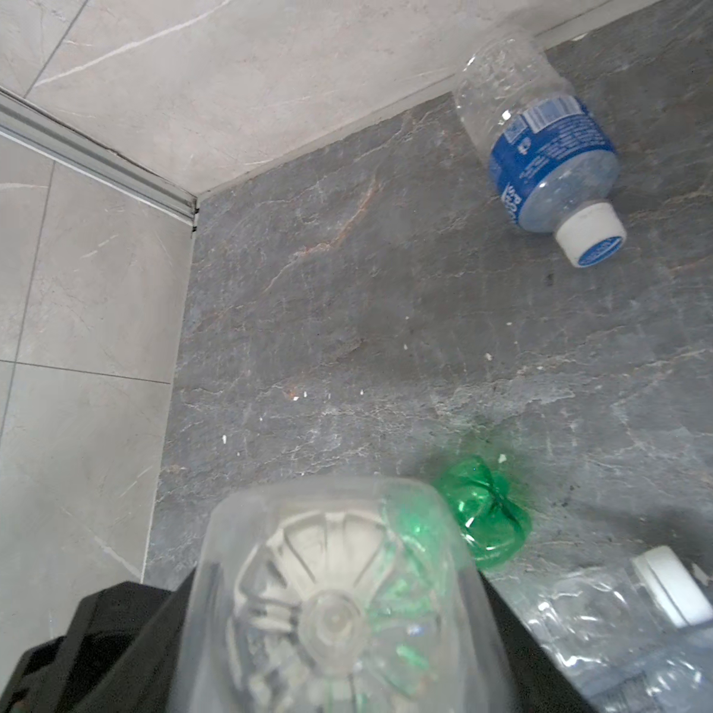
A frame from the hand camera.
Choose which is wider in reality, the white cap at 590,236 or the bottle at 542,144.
the bottle
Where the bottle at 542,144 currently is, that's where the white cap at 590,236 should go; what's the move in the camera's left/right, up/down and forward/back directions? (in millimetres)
left by 24 millimeters, then up by 52 millimeters, then forward by 6 millimeters
